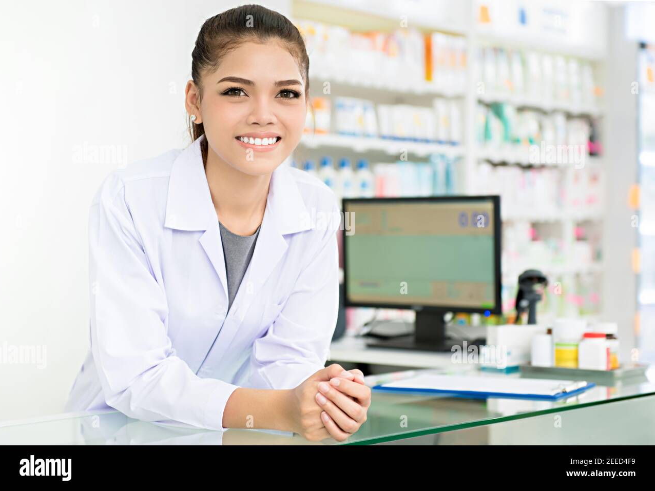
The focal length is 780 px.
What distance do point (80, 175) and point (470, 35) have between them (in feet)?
7.30

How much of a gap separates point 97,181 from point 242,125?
66.1 inches

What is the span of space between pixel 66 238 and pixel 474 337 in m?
1.49

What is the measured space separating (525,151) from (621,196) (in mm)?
842

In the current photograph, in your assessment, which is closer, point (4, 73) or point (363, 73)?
point (4, 73)

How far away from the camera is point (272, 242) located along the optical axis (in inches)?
59.2

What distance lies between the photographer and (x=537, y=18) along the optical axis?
458cm

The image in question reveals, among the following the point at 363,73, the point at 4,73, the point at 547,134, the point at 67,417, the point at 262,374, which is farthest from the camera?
the point at 547,134

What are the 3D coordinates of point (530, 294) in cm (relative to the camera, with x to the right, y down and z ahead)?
(57, 14, 222)

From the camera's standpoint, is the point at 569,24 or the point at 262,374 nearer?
the point at 262,374

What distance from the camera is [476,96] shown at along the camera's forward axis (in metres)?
4.14

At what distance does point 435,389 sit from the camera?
1.48 m

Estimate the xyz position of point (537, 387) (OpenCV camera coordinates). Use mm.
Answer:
(401, 271, 1497)

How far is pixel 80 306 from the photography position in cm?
286

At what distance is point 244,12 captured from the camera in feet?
4.69

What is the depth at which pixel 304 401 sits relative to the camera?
1.12 m

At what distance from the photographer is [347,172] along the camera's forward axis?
11.7 feet

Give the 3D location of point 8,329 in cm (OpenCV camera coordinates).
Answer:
(-109, 29, 269)

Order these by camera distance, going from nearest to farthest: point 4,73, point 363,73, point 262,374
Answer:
point 262,374
point 4,73
point 363,73

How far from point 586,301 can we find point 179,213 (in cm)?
402

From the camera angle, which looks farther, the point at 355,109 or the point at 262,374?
the point at 355,109

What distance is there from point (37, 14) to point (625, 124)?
3.56 meters

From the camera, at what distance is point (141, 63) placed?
118 inches
